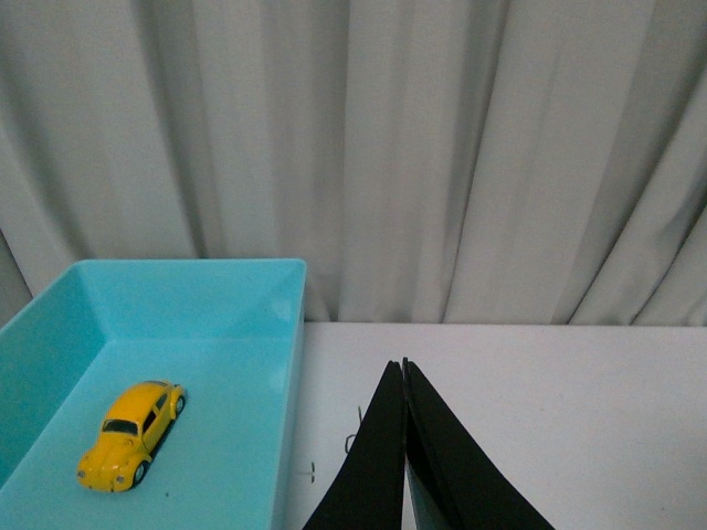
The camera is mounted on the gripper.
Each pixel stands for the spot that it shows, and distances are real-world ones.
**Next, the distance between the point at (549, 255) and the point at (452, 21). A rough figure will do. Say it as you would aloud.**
Two hundred fifty-eight millimetres.

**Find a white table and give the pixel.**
(574, 399)

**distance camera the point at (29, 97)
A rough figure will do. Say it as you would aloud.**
Three hundred ninety-seven millimetres.

